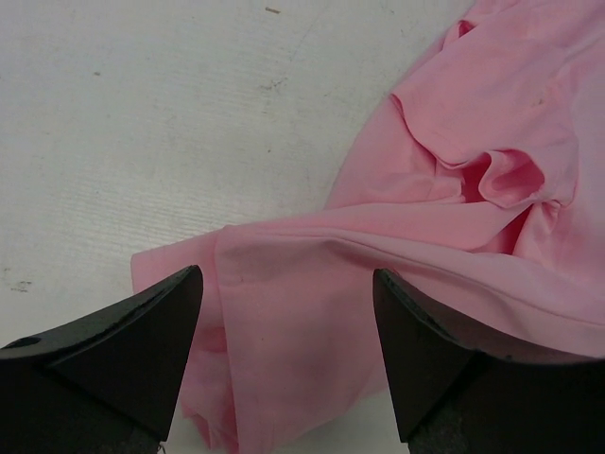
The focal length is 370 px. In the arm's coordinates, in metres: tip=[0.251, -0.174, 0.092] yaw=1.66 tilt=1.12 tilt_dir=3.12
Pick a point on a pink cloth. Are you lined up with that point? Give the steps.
Pink cloth: at (469, 188)
Where the gripper would land if lowered vertically: (270, 283)
Offset right in the image: about 0.120 m
Offset up in the image: about 0.061 m
Image right, in the arm's axes = (cos(yaw), sin(yaw)) = (cos(1.66), sin(1.66)) = (-0.089, 0.996)
Image up, in the arm's axes = (-sin(yaw), cos(yaw)) = (-0.996, -0.089)
Move = offset right * image right + offset up * image up = 0.120 * (-0.089, 0.996) + 0.061 * (-0.996, -0.089) = (-0.071, 0.114) m
New position = tip + move = (0.251, -0.174) + (-0.071, 0.114) = (0.180, -0.060) m
Length of the move = sqrt((-0.071)^2 + 0.114^2) = 0.134 m
Lined up (within 0.02 m)? 0.134 >= 0.02, so no
